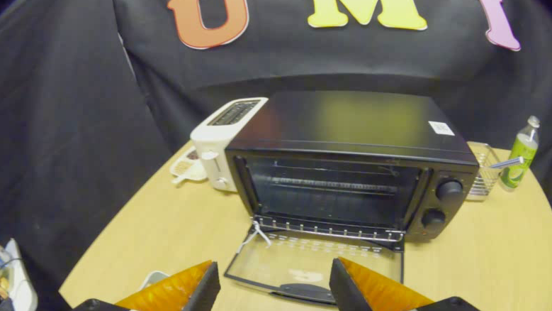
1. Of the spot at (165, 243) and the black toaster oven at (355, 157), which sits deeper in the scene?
spot at (165, 243)
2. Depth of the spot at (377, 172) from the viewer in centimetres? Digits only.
37.0
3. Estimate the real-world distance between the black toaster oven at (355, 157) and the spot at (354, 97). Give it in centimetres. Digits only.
19.9
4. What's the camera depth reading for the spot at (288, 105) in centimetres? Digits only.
40.1
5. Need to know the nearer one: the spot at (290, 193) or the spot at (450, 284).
spot at (450, 284)
